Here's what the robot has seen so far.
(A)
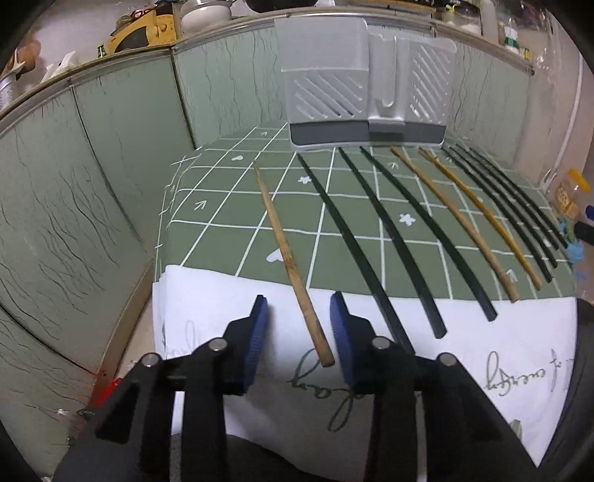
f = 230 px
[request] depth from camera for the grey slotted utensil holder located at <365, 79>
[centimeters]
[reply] 20.9 centimeters
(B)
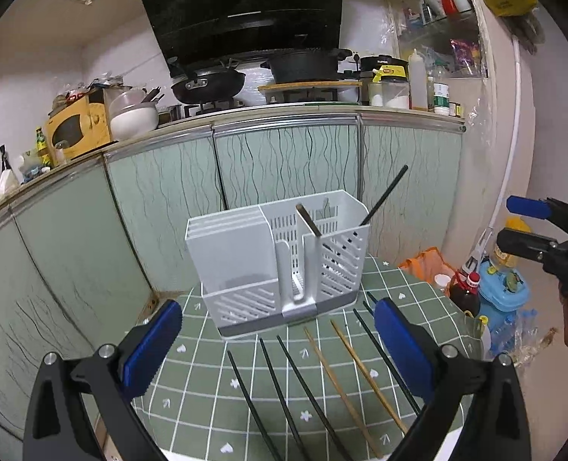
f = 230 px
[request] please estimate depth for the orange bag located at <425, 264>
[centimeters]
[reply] 74.7 centimeters
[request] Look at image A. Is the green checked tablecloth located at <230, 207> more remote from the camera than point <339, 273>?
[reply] yes
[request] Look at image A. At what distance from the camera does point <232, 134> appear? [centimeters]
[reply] 35.2 centimeters
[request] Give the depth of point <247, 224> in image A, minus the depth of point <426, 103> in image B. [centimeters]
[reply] -46.0 centimeters
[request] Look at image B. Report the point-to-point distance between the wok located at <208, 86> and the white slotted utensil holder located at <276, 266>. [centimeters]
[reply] 78.6 centimeters
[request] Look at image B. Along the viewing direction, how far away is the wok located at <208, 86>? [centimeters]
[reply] 73.1 centimeters
